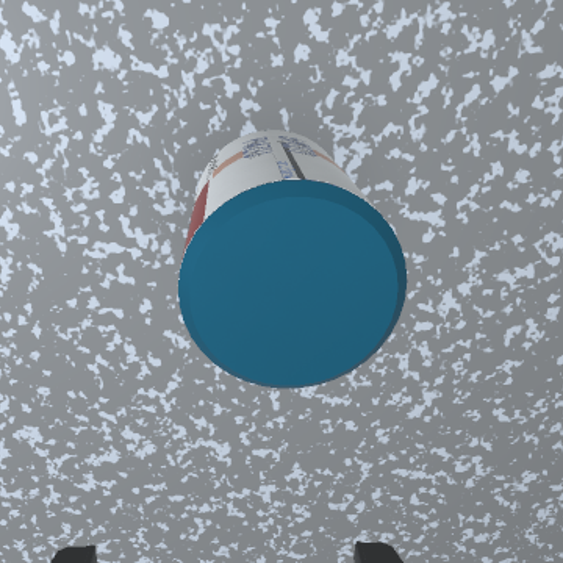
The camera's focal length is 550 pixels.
- Please say distance from gripper finger tip until the can at 286,265. (Unit: cm)
- It measures 9.6 cm.
- tcp to the point at 546,519 along the approach axis, how far
(Unit: cm)
- Estimated 19.7 cm.
- How far left or right of the fingertips is the point at 418,438 in cm?
- 11.8 cm to the right to line up with the point at 418,438.
- to reach the point at 546,519 do the jaws go right?
- Yes
- The point at 418,438 — how far ahead of the fingertips along the approach axis in cm?
- Something like 19.9 cm.
